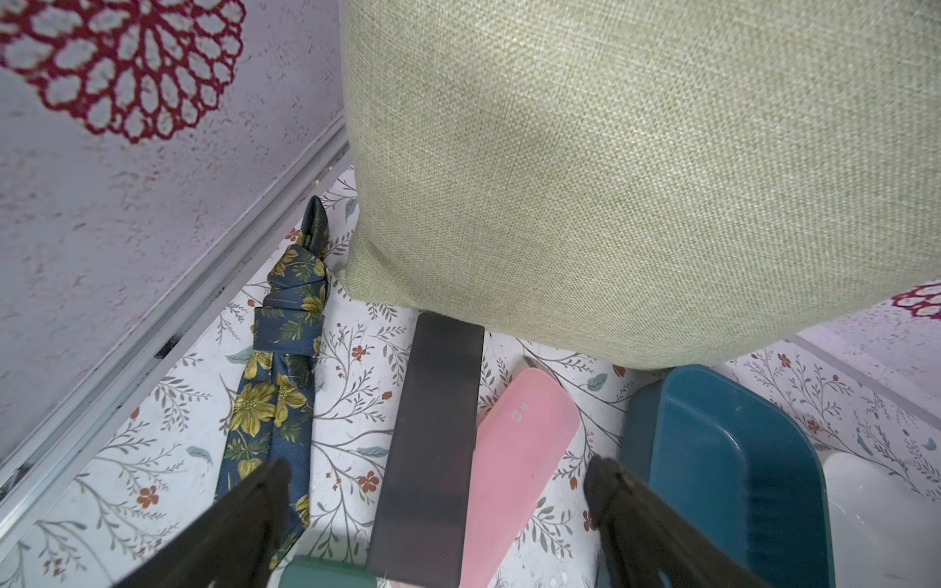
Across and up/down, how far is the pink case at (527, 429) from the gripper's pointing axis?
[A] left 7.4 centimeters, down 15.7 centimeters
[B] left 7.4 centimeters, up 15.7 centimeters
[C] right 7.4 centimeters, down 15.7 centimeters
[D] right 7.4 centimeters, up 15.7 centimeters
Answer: C
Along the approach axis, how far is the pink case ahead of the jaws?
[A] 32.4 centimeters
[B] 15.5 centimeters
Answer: B
